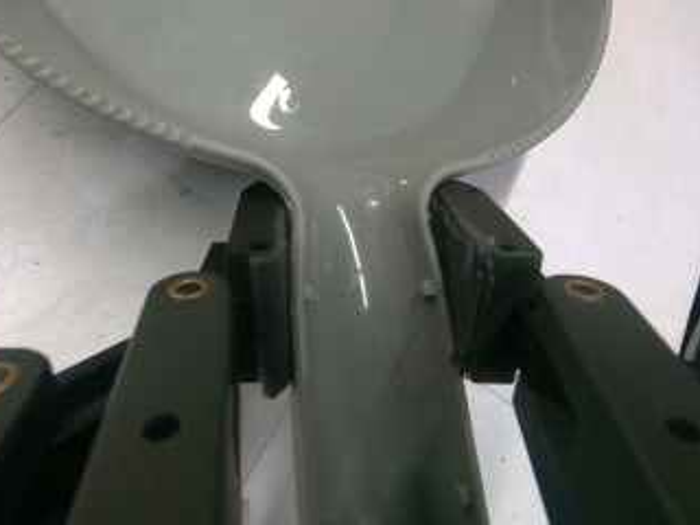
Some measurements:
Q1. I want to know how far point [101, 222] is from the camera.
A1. Along the camera's viewing axis, point [101, 222] is 10.9 cm out.

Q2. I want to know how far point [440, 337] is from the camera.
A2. Along the camera's viewing axis, point [440, 337] is 8.9 cm out.

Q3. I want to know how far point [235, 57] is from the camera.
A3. Along the camera's viewing axis, point [235, 57] is 11.9 cm out.

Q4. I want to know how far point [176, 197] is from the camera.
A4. Along the camera's viewing axis, point [176, 197] is 11.7 cm out.

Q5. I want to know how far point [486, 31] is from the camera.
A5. Along the camera's viewing axis, point [486, 31] is 15.4 cm out.

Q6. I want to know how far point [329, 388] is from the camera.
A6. Along the camera's viewing axis, point [329, 388] is 8.5 cm out.

